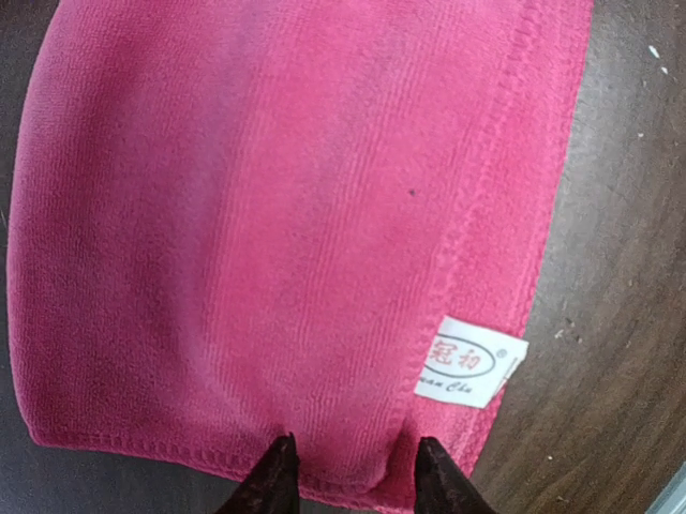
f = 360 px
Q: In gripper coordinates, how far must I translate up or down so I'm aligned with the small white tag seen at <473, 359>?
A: up by 2.7 centimetres
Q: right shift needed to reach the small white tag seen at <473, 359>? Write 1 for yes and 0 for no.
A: 1
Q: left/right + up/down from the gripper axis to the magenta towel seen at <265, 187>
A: left by 2.0 centimetres, up by 7.1 centimetres
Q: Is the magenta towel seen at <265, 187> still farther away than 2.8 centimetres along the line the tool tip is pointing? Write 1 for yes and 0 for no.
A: 0
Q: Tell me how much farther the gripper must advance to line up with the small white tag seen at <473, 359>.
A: roughly 1.0 centimetres
